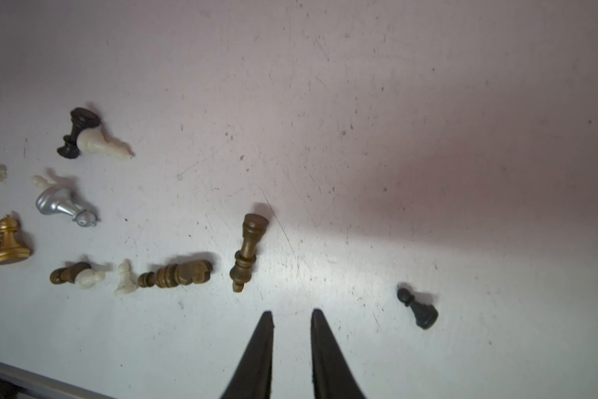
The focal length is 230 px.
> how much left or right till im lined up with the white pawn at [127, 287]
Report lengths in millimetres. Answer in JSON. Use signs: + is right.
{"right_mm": -142}
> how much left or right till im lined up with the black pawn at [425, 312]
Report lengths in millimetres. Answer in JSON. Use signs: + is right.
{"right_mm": 85}
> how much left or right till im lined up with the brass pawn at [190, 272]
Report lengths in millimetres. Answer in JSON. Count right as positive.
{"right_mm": -80}
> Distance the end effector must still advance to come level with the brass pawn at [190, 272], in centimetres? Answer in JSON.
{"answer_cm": 7.0}
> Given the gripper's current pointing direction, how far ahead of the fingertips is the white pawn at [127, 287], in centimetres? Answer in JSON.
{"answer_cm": 7.9}
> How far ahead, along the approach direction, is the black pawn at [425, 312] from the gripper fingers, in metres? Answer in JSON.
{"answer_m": 0.041}
